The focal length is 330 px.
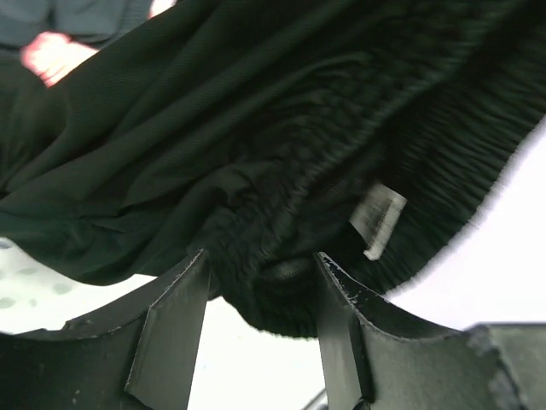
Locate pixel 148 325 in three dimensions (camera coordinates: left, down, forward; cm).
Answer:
(3.1, 2.8, 8.0)

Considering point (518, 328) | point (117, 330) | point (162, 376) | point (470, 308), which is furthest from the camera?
point (470, 308)

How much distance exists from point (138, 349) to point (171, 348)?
25 mm

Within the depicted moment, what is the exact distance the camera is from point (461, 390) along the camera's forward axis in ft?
0.129

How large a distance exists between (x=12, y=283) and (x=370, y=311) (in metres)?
0.353

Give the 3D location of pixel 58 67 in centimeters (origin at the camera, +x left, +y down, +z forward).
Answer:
(23.1, -14.7, 34.5)

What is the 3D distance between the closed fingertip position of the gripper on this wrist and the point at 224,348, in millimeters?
325

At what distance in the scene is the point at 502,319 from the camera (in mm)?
510

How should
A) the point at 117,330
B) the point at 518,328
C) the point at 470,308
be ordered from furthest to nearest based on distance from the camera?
the point at 470,308 > the point at 117,330 > the point at 518,328

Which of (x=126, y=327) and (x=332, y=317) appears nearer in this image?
(x=126, y=327)

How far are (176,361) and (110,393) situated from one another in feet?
0.135

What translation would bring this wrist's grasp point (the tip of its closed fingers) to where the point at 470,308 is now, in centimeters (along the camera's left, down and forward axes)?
(-32.5, 14.2, 39.5)

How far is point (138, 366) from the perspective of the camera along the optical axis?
7.3cm

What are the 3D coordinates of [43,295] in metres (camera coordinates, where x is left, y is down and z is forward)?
(0.227, 0.085, 0.318)

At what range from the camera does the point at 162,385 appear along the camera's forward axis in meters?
0.089

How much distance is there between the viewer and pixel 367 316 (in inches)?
3.15

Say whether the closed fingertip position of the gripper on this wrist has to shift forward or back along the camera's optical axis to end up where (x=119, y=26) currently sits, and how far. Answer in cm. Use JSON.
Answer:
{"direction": "forward", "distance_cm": 24.3}

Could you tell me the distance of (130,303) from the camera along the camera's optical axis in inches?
3.51

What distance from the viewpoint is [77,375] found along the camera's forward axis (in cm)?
5.2

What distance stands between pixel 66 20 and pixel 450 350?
45.2 centimetres

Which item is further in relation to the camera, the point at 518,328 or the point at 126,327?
the point at 126,327

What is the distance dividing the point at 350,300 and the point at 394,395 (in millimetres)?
34

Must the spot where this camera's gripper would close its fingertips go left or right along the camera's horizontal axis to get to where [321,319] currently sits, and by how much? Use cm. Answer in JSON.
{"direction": "right", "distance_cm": 2.4}

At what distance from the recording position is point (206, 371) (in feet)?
1.303

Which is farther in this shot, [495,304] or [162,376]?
[495,304]

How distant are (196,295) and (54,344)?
81 millimetres

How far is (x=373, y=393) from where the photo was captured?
0.065 meters
